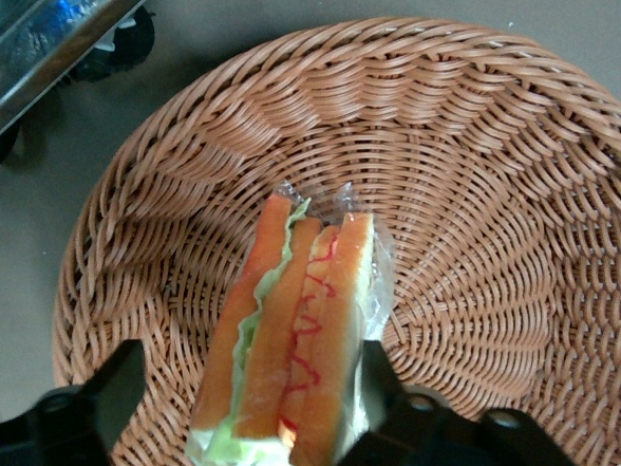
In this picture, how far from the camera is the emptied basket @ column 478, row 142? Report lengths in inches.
8.0 inches.
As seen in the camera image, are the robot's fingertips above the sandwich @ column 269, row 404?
Yes.
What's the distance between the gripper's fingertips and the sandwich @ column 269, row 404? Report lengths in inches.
2.0 inches.
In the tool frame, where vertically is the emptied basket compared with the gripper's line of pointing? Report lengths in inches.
Up 3.3 inches.
